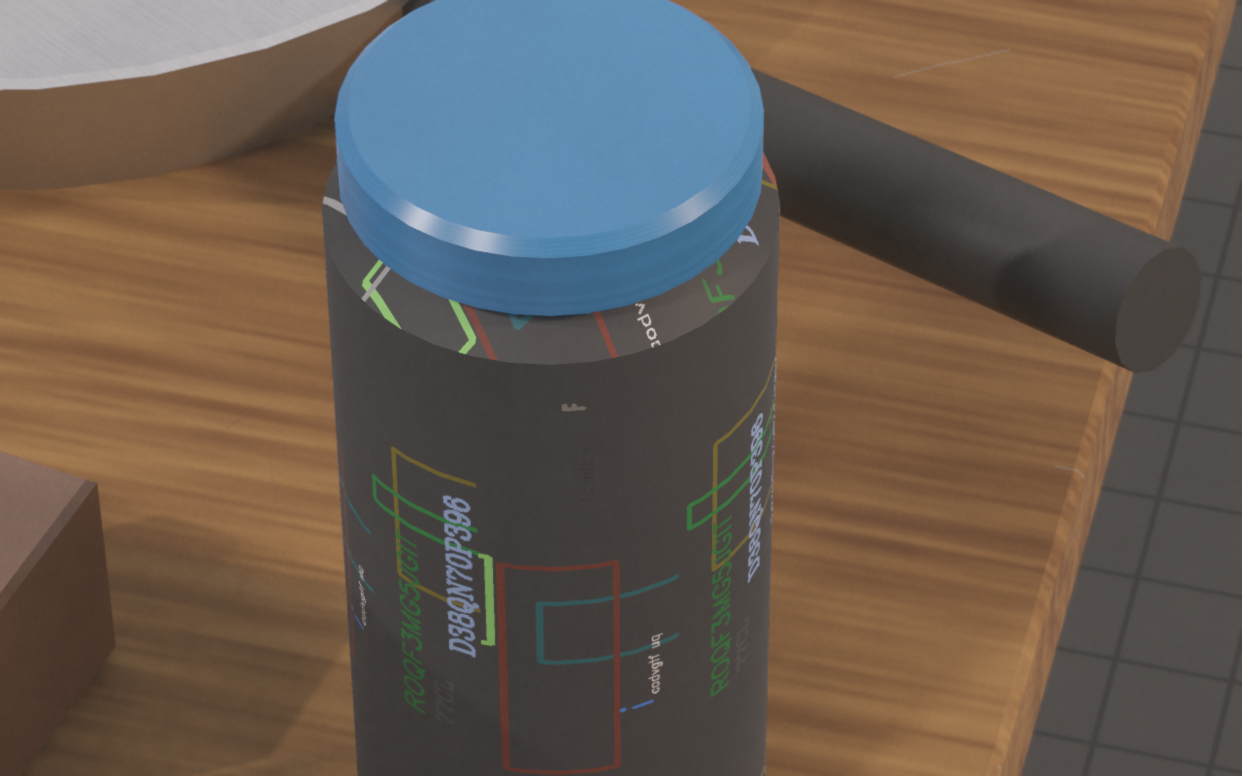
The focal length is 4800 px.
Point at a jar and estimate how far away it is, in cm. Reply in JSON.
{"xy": [554, 391], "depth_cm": 68.5}
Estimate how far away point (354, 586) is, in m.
0.74
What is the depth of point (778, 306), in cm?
88.1
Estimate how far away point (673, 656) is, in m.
0.73
